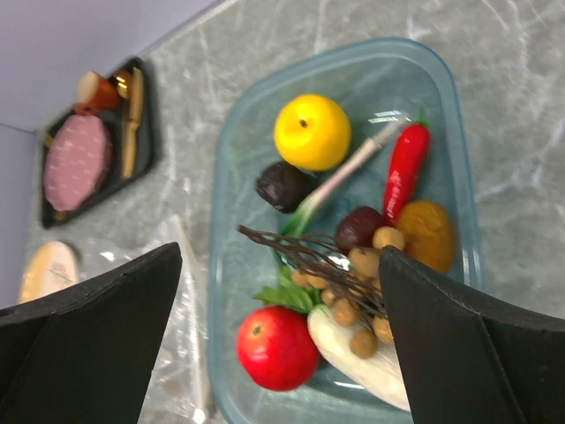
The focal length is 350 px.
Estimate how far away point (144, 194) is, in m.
0.572
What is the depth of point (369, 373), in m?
0.283
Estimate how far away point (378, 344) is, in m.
0.284
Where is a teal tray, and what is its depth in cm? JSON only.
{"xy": [372, 77], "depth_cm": 39.5}
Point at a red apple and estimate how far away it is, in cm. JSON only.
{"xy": [277, 352], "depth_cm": 31.0}
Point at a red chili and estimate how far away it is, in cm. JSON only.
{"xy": [412, 143], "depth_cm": 32.5}
